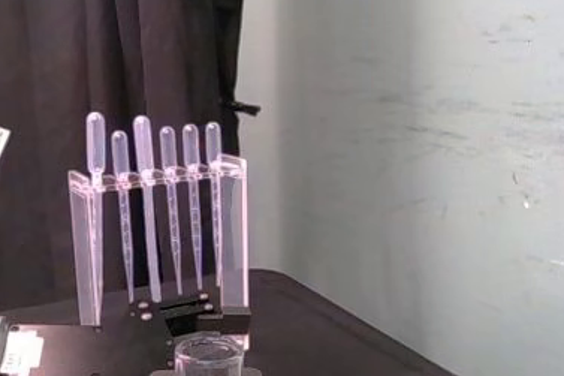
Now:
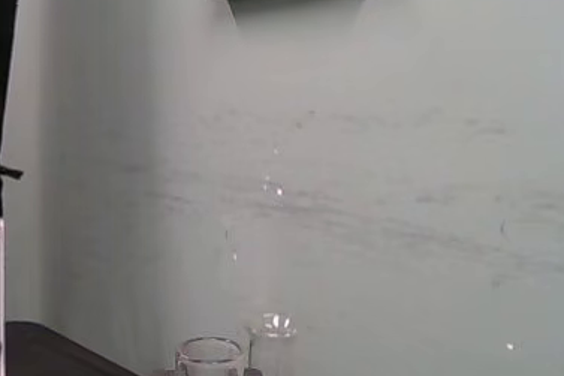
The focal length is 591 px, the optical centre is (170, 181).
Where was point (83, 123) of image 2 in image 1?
[325, 49]
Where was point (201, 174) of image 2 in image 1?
[479, 101]
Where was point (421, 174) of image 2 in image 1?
out of view
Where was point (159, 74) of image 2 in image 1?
out of view
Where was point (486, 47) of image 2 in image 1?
out of view
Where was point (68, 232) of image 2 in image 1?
[308, 172]
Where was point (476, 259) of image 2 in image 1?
out of view
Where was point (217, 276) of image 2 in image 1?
[499, 227]
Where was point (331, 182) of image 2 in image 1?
out of view
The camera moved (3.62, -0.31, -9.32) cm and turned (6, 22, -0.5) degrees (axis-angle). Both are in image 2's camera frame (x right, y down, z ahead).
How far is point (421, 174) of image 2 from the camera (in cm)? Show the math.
Same point in image 1: out of view, so can't triangulate
Depth by eye ≈ 68.2 cm
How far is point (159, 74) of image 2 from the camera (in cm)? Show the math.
Same point in image 1: out of view, so can't triangulate
Depth by eye ≈ 101.9 cm
